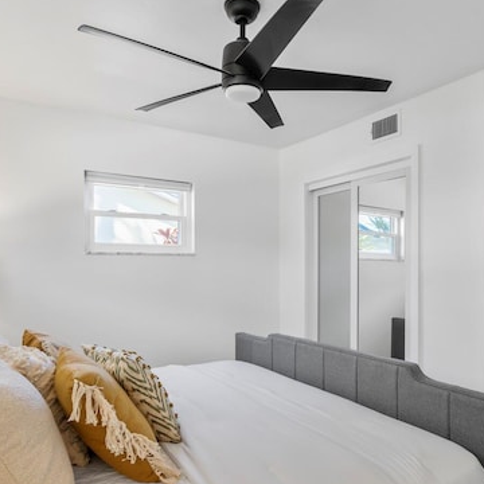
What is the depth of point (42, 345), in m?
1.930
